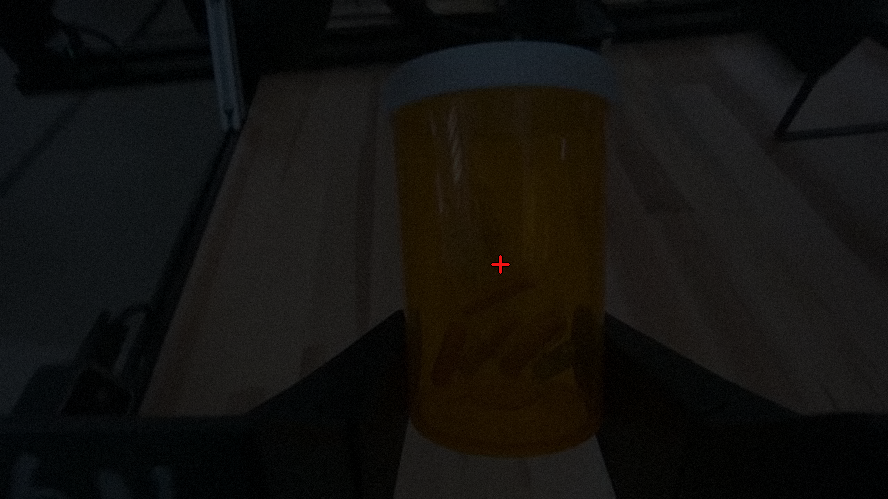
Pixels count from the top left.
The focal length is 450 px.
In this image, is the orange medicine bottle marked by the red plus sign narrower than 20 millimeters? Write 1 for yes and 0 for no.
0

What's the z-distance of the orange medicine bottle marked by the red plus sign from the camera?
The picture puts the orange medicine bottle marked by the red plus sign at a depth of 73 millimeters.

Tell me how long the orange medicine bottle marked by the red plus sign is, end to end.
A ruler laid along the orange medicine bottle marked by the red plus sign would read about 65 millimeters.

